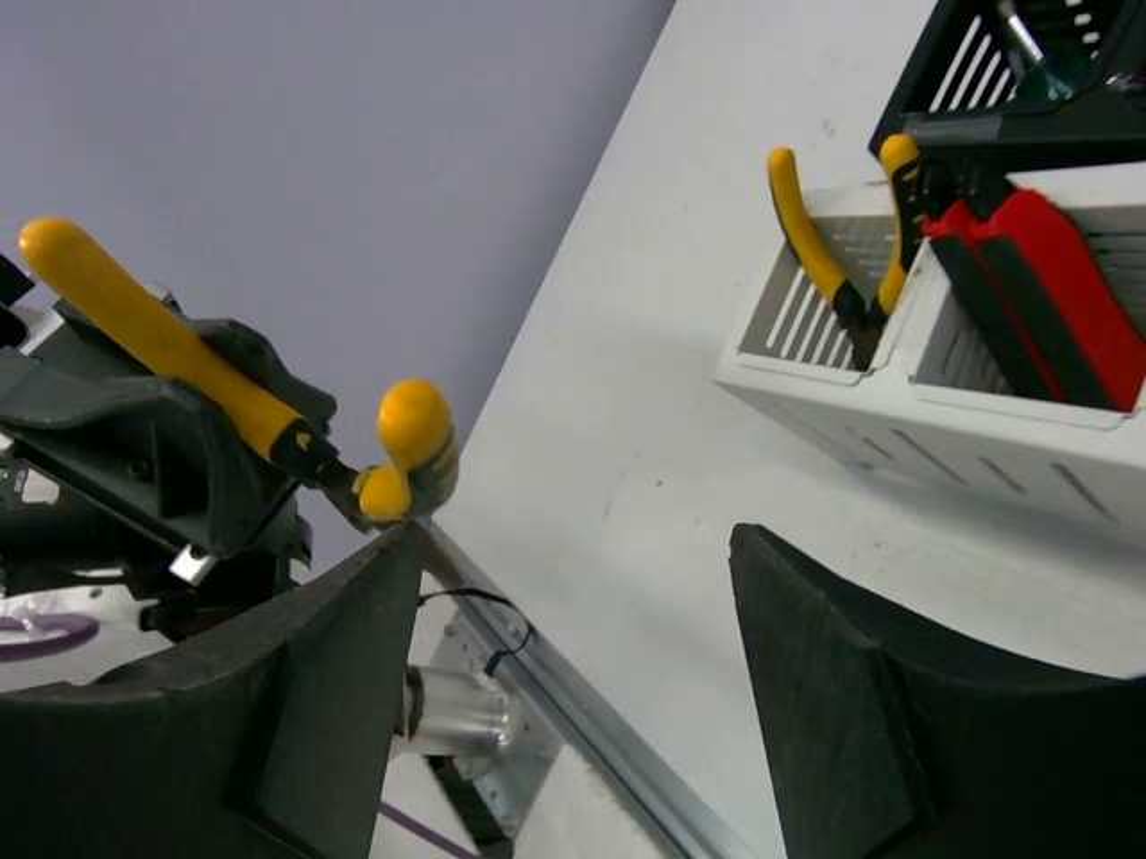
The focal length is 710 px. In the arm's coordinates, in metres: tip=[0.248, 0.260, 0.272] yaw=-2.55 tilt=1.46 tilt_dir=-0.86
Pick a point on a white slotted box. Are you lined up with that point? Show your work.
White slotted box: at (928, 416)
Spot straight below the gripper: (1032, 713)
Gap right in the picture ≈ 0.033 m (as if seen from straight overhead; perspective puts the point's pixel left of the landing spot)
Gap up in the picture ≈ 0.085 m
Picture right, in the arm's axes = (cos(yaw), sin(yaw)) = (cos(-2.55), sin(-2.55)) = (-0.830, -0.558)
Picture up, in the arm's axes = (-sin(yaw), cos(yaw)) = (0.558, -0.830)
Move = gap right * picture right + gap up * picture up = 0.033 * (-0.830, -0.558) + 0.085 * (0.558, -0.830) = (0.020, -0.089) m
New position = tip + move = (0.248, 0.260) + (0.020, -0.089) = (0.268, 0.171) m
Length of the move = sqrt(0.020^2 + (-0.089)^2) = 0.091 m
Lined up (within 0.02 m)? 0.091 >= 0.02, so no
